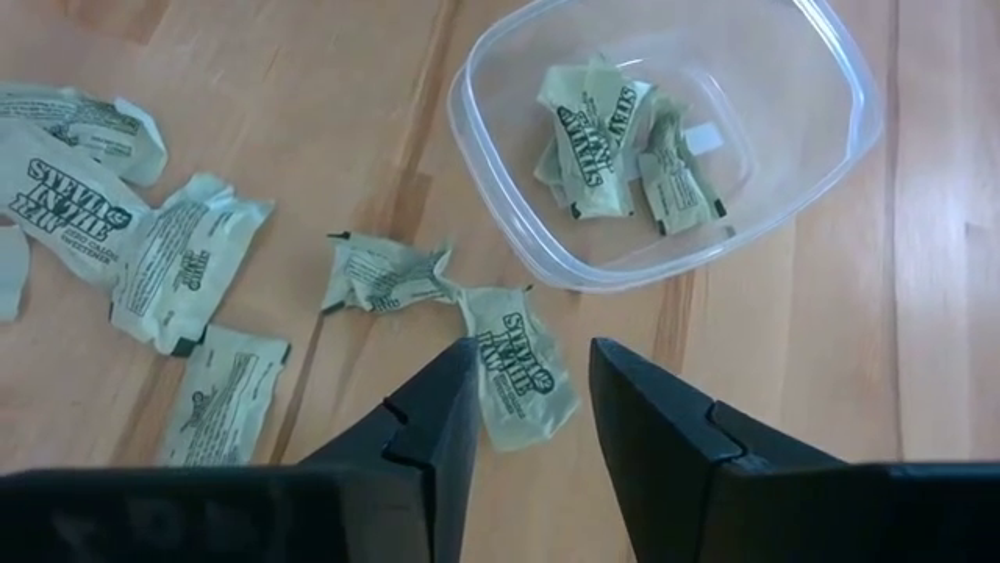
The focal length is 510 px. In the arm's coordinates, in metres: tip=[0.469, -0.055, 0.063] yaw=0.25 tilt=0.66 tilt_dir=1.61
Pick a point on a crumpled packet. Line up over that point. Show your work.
Crumpled packet: at (517, 376)
Where the gripper would land: (497, 388)
Gap right in the picture ~ 0.007 m
Gap up in the picture ~ 0.003 m
Picture right, in the arm's axes = (cos(yaw), sin(yaw)) = (cos(0.25), sin(0.25)) = (0.969, 0.247)
Picture up, in the arm's axes = (-sin(yaw), cos(yaw)) = (-0.247, 0.969)
Move = gap right * picture right + gap up * picture up = 0.007 * (0.969, 0.247) + 0.003 * (-0.247, 0.969) = (0.006, 0.005) m
Goal = tip + move = (0.469, -0.055) + (0.006, 0.005) = (0.475, -0.050) m
Distance to move = sqrt(0.006**2 + 0.005**2) = 0.008 m
Already lined up (within 0.02 m)? 0.008 < 0.02, so yes
